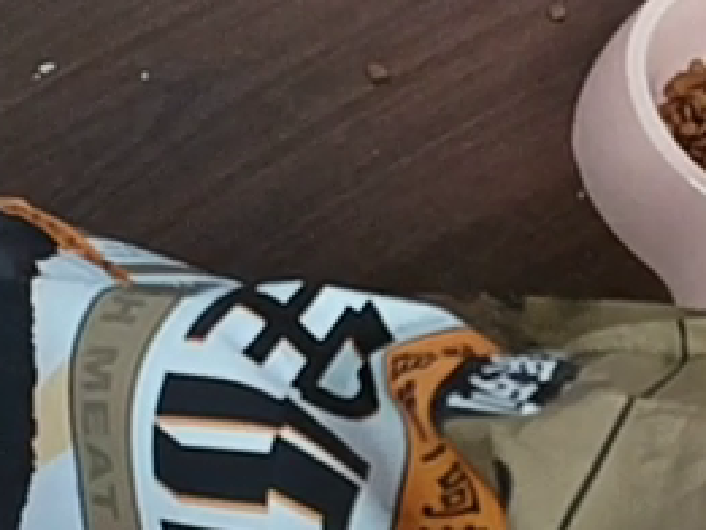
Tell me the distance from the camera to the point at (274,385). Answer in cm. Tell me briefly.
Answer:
About 15.8 centimeters.
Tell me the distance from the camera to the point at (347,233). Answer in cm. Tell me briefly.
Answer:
About 37.9 centimeters.
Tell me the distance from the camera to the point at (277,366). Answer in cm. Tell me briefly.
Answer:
About 16.1 centimeters.
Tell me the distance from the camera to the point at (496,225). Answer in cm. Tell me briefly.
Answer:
About 37.4 centimeters.
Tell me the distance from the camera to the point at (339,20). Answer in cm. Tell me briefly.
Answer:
About 42.8 centimeters.
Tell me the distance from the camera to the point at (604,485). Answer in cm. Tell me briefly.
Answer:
About 10.7 centimeters.
